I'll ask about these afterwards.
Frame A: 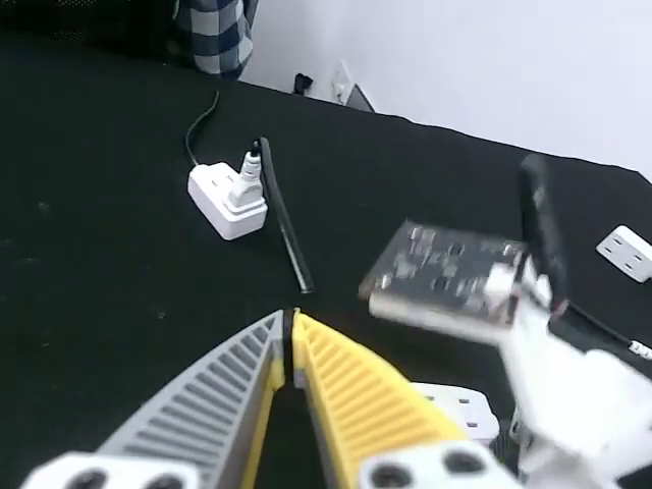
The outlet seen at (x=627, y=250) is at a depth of 40.6 cm.
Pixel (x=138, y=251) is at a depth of 24.6 cm.
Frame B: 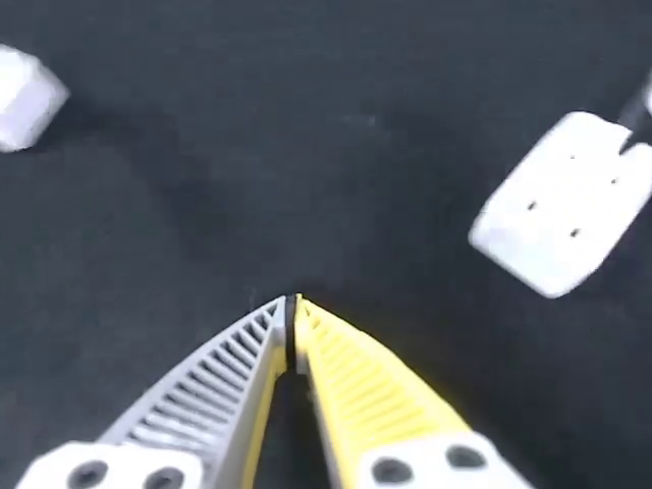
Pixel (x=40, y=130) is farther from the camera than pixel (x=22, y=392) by 4.0 cm.
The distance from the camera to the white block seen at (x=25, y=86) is 16.0 cm.
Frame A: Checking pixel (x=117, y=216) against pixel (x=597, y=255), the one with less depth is pixel (x=117, y=216).
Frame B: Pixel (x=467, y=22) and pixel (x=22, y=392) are 20.6 cm apart.
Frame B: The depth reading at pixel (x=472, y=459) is 7.5 cm.
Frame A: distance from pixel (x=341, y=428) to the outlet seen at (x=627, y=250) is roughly 41.6 cm
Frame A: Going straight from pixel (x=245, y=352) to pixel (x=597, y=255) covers 41.2 cm.
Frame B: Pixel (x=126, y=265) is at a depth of 14.9 cm.
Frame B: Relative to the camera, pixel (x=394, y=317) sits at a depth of 13.7 cm.
